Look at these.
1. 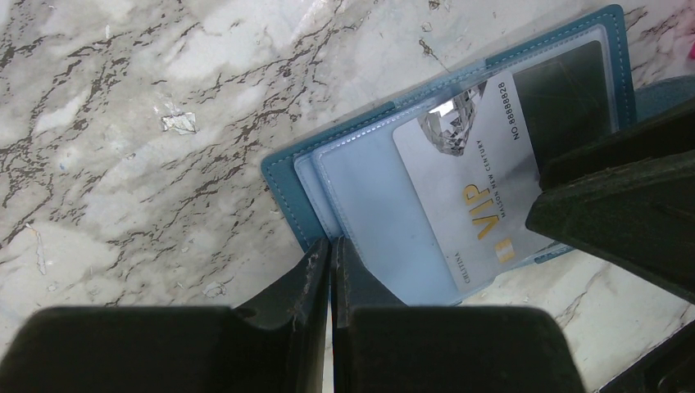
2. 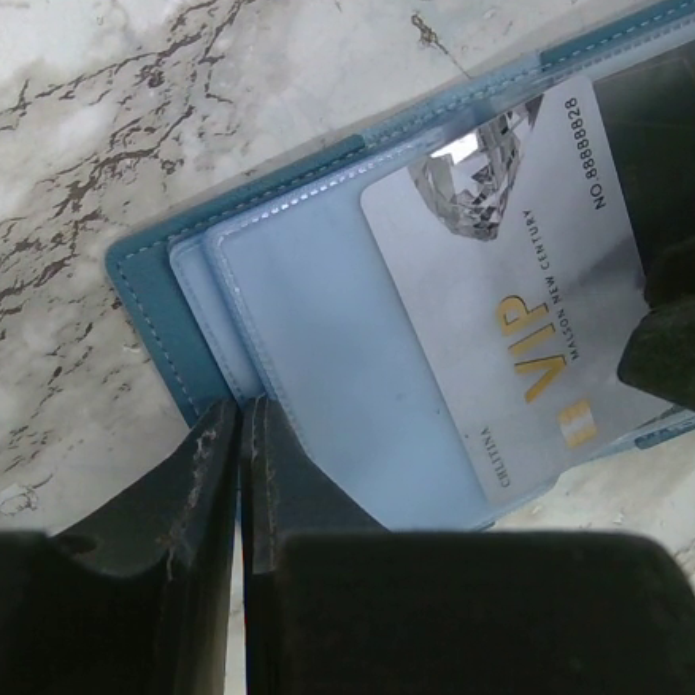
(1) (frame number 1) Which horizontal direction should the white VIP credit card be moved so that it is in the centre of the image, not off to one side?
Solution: left
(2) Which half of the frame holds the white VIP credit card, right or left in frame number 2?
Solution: right
